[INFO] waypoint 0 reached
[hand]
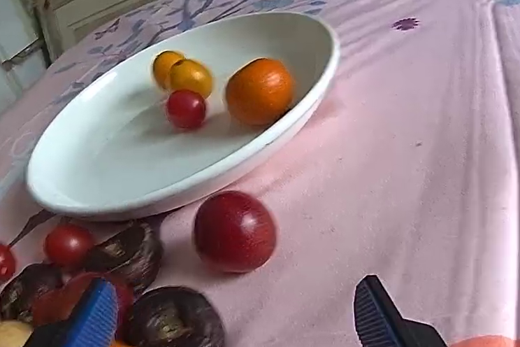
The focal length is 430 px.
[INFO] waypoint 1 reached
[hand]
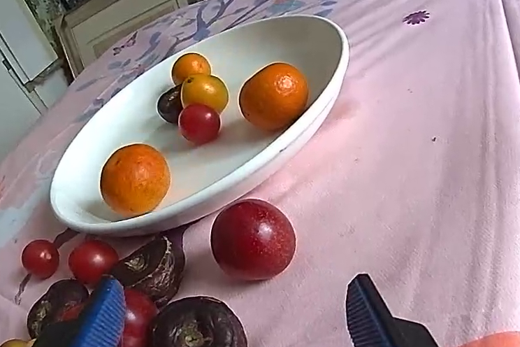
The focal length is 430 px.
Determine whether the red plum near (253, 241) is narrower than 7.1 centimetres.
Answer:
yep
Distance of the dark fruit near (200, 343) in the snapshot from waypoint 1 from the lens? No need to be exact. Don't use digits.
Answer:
seventeen centimetres
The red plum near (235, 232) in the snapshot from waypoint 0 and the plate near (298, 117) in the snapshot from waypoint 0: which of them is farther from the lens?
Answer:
the plate
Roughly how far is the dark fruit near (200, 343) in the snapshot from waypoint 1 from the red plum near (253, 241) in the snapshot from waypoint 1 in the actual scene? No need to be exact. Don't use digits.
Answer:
five centimetres
